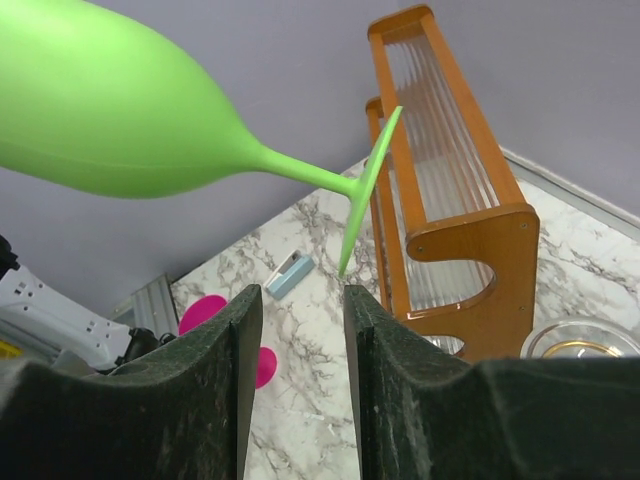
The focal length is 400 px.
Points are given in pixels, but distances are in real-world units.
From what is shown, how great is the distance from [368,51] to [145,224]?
1.990 ft

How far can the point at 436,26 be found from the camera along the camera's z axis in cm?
59.6

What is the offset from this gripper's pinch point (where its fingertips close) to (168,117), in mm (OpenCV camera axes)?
(-52, -66, 2)

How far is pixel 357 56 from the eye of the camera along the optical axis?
0.840 m

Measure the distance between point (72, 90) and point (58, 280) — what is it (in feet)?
2.724

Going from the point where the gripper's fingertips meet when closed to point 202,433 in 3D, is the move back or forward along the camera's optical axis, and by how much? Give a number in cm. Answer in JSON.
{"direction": "back", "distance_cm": 7.9}

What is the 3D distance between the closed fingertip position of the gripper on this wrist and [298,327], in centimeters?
56.1

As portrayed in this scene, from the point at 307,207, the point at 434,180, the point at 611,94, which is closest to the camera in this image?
the point at 434,180

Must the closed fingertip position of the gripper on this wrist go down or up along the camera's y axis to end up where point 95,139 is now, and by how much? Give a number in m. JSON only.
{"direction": "up", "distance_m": 0.056}

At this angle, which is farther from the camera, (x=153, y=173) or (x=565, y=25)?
(x=565, y=25)

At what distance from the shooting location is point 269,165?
17.1cm

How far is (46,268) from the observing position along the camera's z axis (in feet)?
2.601

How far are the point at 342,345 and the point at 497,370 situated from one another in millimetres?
624

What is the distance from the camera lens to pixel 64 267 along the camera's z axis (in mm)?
809

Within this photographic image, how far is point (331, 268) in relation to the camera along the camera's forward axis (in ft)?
2.471

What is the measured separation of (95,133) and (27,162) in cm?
3.3

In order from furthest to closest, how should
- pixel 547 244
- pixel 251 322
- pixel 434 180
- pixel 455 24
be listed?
pixel 455 24 > pixel 547 244 > pixel 434 180 > pixel 251 322

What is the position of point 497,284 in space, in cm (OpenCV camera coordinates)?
(17.0, 4.1, 38.0)

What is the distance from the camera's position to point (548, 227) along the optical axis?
2.115 feet

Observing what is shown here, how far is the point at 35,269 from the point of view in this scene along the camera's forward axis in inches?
30.83

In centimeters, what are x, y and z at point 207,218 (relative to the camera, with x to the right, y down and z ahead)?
(-26.0, -5.3, 89.4)

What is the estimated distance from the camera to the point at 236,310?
0.367 feet

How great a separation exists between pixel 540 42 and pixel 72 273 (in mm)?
959

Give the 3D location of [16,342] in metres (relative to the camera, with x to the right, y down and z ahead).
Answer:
(-0.588, 0.194, 0.749)

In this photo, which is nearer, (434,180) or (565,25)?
(434,180)

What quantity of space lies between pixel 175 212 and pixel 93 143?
0.743 metres

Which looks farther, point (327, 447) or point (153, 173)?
point (327, 447)
